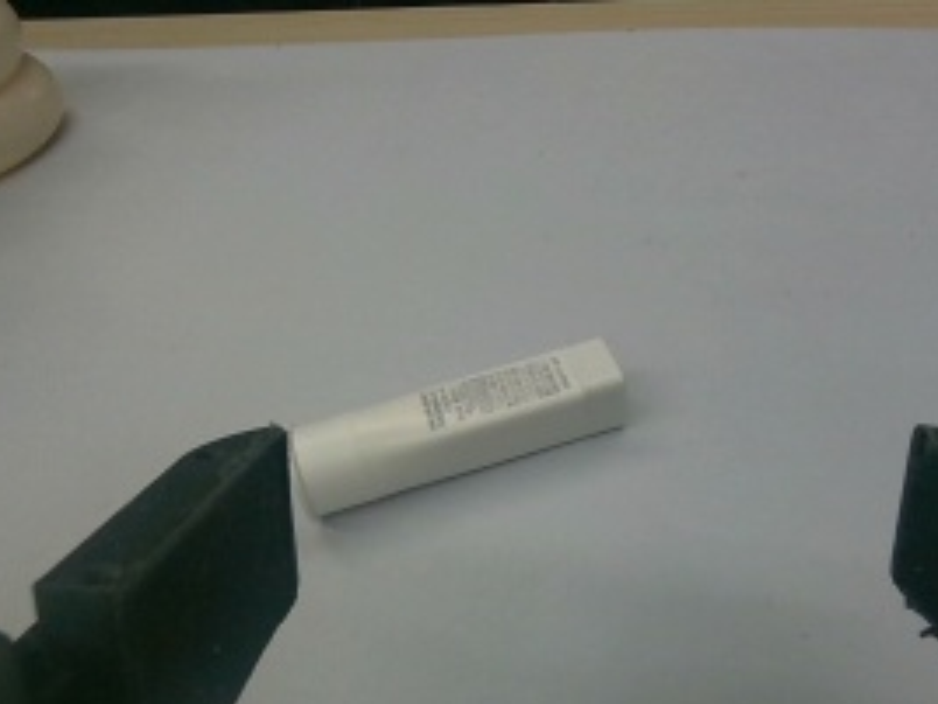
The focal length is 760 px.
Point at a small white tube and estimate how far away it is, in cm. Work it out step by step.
Pixel: (467, 422)
Endpoints: (448, 384), (474, 472)
Size in pixels = √((474 - 448)² + (472 - 384)²) = 92 px
Physical size ≈ 2.4 cm
Depth = focal length × physical size / size in pixels = 760 × 2.4 / 92 = 19.8 cm
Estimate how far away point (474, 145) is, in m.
0.32
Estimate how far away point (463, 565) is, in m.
0.19
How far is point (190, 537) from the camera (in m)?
0.07
